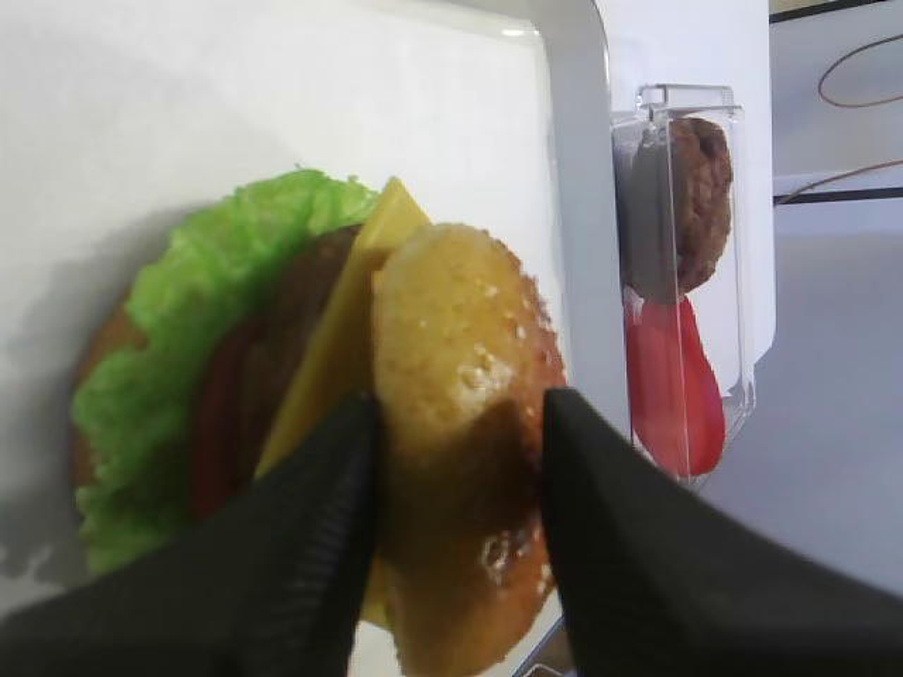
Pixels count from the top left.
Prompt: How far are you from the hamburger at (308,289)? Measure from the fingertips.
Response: 4.3cm.

